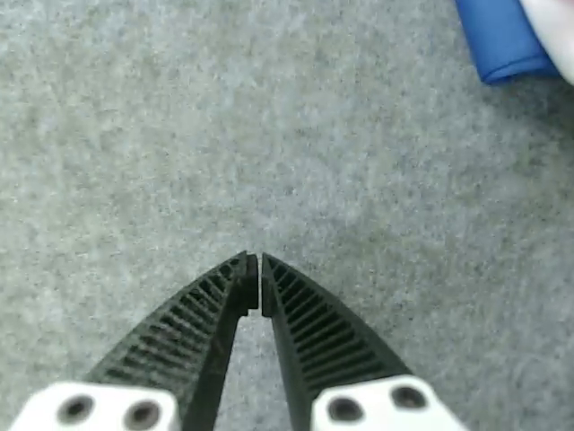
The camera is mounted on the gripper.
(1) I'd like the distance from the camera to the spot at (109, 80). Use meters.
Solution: 0.15 m, roughly.
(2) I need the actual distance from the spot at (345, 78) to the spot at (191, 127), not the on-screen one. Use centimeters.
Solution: My estimate is 6 cm.
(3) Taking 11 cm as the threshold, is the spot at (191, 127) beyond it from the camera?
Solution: yes
